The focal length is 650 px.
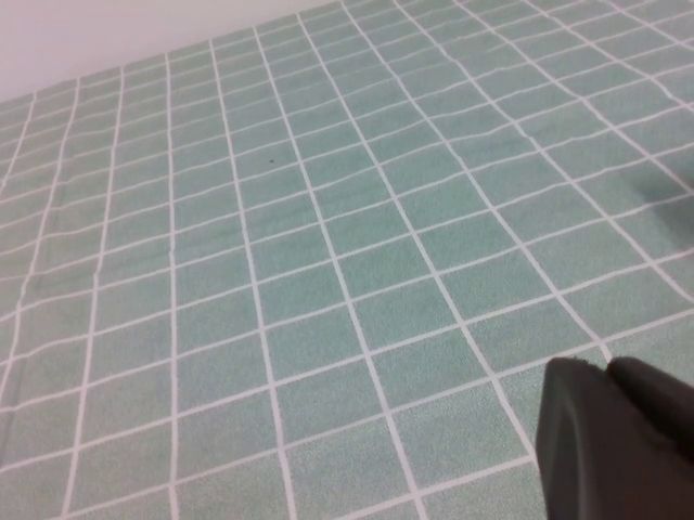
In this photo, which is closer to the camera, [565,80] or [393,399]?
[393,399]

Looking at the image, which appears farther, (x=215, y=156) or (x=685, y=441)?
(x=215, y=156)

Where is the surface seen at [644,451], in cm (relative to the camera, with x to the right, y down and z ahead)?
(3.6, 2.2, 7.9)

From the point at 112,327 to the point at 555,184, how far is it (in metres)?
0.279

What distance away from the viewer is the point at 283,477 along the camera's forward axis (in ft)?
0.960

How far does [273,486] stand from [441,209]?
0.642 feet

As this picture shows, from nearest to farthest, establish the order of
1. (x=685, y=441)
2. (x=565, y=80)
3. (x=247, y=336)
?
(x=685, y=441)
(x=247, y=336)
(x=565, y=80)

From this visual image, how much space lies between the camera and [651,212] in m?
0.353

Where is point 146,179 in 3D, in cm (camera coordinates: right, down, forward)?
(-15.6, -7.2, 52.4)

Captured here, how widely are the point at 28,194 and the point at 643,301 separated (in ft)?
1.571

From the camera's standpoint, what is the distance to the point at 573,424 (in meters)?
0.086

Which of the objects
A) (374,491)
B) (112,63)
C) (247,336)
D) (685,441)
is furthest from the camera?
(112,63)

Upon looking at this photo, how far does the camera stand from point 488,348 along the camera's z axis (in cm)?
31.5

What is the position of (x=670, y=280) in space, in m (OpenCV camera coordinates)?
(0.157, 0.005, 0.317)

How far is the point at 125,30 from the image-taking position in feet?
2.317

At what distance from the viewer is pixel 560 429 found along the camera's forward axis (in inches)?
3.50

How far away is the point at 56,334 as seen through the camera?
0.406 m

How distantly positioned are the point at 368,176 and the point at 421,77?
0.134m

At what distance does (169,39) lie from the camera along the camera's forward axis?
722 mm

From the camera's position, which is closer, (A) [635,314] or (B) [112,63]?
(A) [635,314]

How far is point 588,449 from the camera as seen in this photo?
7.8 cm

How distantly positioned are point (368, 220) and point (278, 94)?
21.9 cm

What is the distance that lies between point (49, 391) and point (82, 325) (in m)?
0.050
